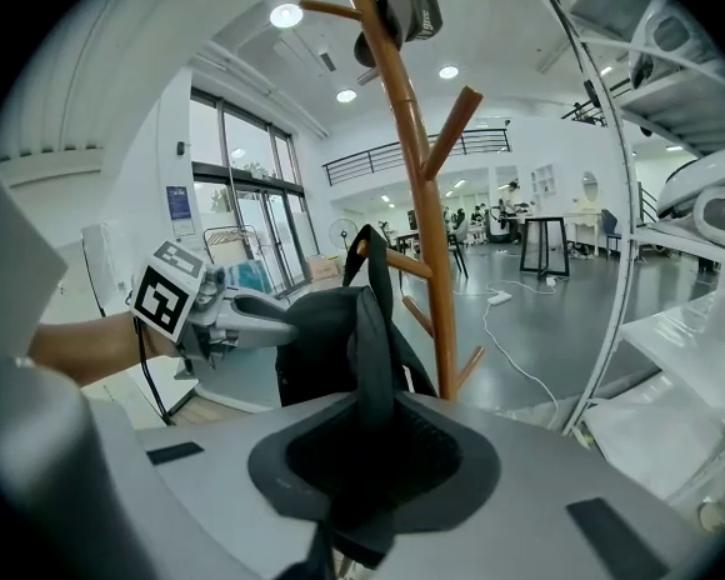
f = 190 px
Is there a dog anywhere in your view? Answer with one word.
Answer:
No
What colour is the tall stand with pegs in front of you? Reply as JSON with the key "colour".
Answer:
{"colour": "brown"}
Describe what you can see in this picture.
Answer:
A black bag hangs on a wooden coat rack in a bright, high-ceilinged room, with a hand-held gripper bearing a black-and-white marker cube beside it and tables and chairs in the background.
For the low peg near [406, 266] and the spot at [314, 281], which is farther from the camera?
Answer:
Farther: the spot at [314, 281]
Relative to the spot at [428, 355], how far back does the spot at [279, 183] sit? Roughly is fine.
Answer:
Around 278 centimetres, I think.
